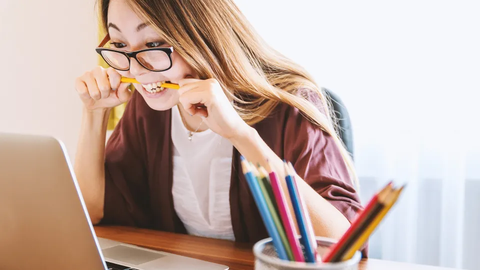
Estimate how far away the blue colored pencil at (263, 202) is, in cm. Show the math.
Edge pixels: (242, 156), (285, 260)
Actual size parallel to the image plane: about 9.4 cm
Size in pixels = sqrt((285 - 242)^2 + (260 - 156)^2) = 113 px
Focal length: about 400 px
Depth = focal length * actual size / size in pixels = 400 * 9.4 / 113 = 33.3 cm
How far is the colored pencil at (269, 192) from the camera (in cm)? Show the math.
Edge pixels: (259, 167), (280, 218)
Actual size parallel to the image plane: about 4.8 cm
Size in pixels = sqrt((280 - 259)^2 + (218 - 167)^2) = 55 px
Depth = focal length * actual size / size in pixels = 400 * 4.8 / 55 = 34.9 cm
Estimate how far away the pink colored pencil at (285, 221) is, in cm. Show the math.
Edge pixels: (272, 171), (300, 262)
Actual size parallel to the image plane: about 8.1 cm
Size in pixels = sqrt((300 - 272)^2 + (262 - 171)^2) = 95 px
Depth = focal length * actual size / size in pixels = 400 * 8.1 / 95 = 34.1 cm
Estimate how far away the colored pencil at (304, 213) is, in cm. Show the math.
Edge pixels: (288, 161), (314, 263)
Actual size parallel to the image plane: about 9.6 cm
Size in pixels = sqrt((314 - 288)^2 + (263 - 161)^2) = 105 px
Depth = focal length * actual size / size in pixels = 400 * 9.6 / 105 = 36.6 cm
